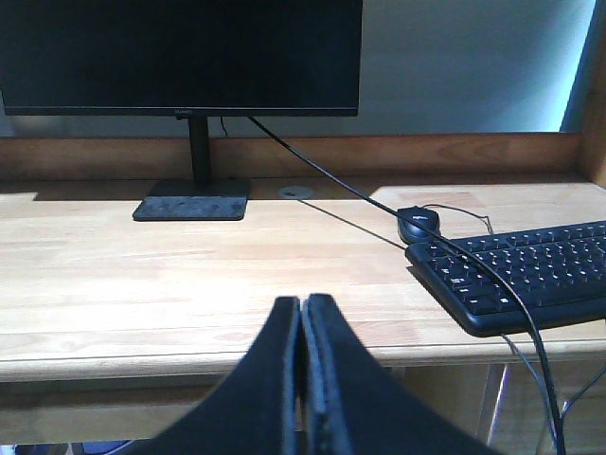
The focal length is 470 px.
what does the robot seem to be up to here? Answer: it seems to be working at a computer desk, though the exact task isn't clear.
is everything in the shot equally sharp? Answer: no, the dark gripper part at the bottom is blurry while the desk looks sharp.
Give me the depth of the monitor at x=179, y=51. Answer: About 69.0 cm.
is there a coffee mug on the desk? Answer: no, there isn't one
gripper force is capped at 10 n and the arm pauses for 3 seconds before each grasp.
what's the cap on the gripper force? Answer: 10 n
